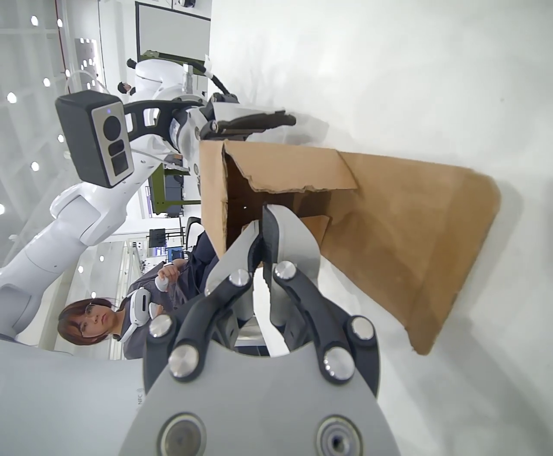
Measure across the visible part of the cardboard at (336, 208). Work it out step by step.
Physical size ≈ 16.5 cm
Endpoints: (201, 143), (468, 272)
Size in the image = √((468 - 201)² + (272 - 143)²) = 297 px
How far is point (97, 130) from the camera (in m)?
0.136
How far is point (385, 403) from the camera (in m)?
0.117
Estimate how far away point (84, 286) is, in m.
4.462
